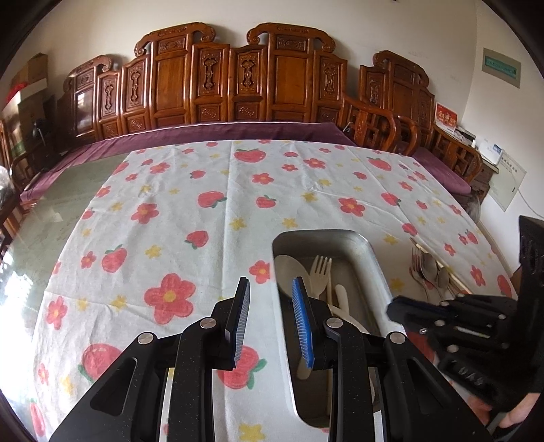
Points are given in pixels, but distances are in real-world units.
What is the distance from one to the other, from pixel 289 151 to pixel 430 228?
403 mm

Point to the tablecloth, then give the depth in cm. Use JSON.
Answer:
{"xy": [163, 218], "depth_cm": 32.5}

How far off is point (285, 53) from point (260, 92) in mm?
301

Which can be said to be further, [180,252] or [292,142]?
[292,142]

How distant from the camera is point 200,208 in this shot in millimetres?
347

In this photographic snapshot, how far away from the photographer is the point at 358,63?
941 millimetres

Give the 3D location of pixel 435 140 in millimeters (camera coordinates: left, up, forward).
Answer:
(-1259, 701, 1125)

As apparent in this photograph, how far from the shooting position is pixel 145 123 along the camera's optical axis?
992 millimetres

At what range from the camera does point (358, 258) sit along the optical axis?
0.262 metres

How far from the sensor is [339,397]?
0.044 metres

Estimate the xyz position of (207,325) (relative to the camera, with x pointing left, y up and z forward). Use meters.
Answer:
(0.026, -0.038, 0.076)

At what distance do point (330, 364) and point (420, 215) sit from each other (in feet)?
1.505

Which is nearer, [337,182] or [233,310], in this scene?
[233,310]

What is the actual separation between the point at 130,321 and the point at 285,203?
309mm

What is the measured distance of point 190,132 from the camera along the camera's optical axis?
3.032 ft

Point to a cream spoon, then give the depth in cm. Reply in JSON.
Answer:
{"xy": [289, 269], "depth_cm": 23.8}

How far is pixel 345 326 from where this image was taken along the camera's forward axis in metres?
0.075

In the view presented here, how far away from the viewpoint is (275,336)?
0.685 ft

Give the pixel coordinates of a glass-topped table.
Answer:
(68,190)

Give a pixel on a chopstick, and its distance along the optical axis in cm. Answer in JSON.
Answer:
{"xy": [329, 286], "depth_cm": 25.0}

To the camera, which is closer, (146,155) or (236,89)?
(146,155)

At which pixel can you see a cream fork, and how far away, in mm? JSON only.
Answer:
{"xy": [320, 269], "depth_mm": 257}

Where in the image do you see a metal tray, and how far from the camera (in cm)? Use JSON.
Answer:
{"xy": [371, 252], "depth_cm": 23.4}
